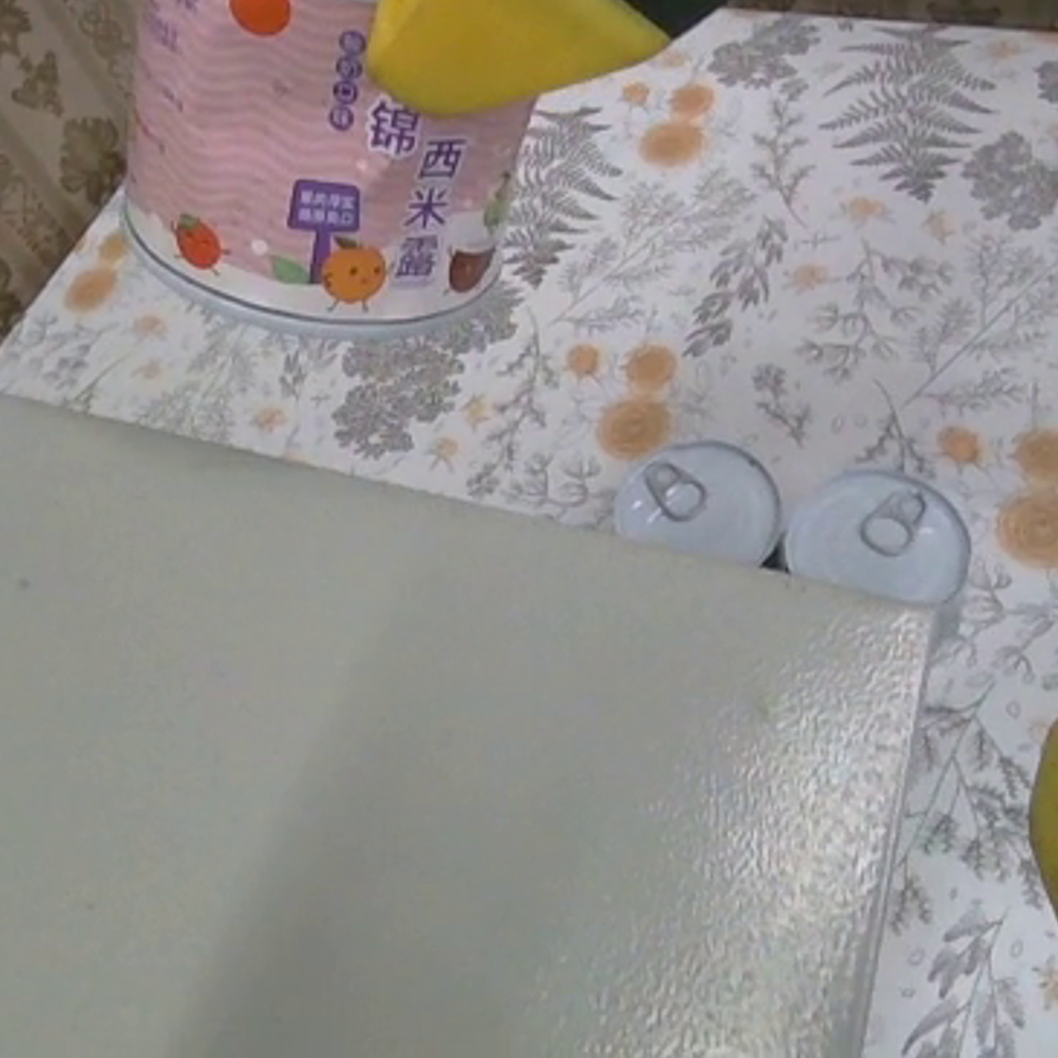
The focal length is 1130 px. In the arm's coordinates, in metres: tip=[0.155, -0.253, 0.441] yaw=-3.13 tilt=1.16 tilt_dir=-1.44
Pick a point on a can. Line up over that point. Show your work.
Can: pixel (300, 201)
Where the gripper would land: (614, 973)
Offset right in the image: about -0.032 m
Offset up in the image: about 0.103 m
Image right, in the arm's axes = (cos(yaw), sin(yaw)) = (cos(-3.13), sin(-3.13)) = (-1.000, -0.012)
Image up, in the arm's axes = (-sin(yaw), cos(yaw)) = (0.012, -1.000)
Move = offset right * image right + offset up * image up = -0.032 * (-1.000, -0.012) + 0.103 * (0.012, -1.000) = (0.033, -0.103) m
Goal = tip + move = (0.155, -0.253) + (0.033, -0.103) = (0.188, -0.356) m
Length of the move = sqrt(0.033^2 + (-0.103)^2) = 0.108 m
Lined up to begin with (within 0.02 m)? 0.108 >= 0.02, so no
